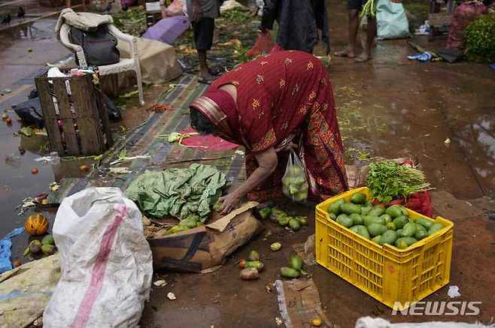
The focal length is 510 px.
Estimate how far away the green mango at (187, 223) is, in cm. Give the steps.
Opposite edges: (178, 224), (196, 216)
Actual span ≈ 13.6 cm
Apparent span = √((196 - 178)² + (224 - 216)²) = 20 px
Distance = focal length × actual span / apparent span = 510 × 13.6 / 20 = 346.8 cm
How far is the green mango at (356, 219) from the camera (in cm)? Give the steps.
Opposite edges: (350, 218), (362, 218)
Actual span ≈ 7.7 cm
Apparent span = 362 - 350 = 12 px
Distance = focal length × actual span / apparent span = 510 × 7.7 / 12 = 327.2 cm
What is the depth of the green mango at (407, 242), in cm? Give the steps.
Opposite edges: (395, 243), (417, 241)
Actual span ≈ 12.5 cm
Apparent span = √((417 - 395)² + (243 - 241)²) = 22 px
Distance = focal length × actual span / apparent span = 510 × 12.5 / 22 = 289.8 cm
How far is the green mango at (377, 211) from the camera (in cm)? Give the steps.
Opposite edges: (368, 212), (384, 212)
Actual span ≈ 10.4 cm
Apparent span = 384 - 368 = 16 px
Distance = focal length × actual span / apparent span = 510 × 10.4 / 16 = 331.5 cm
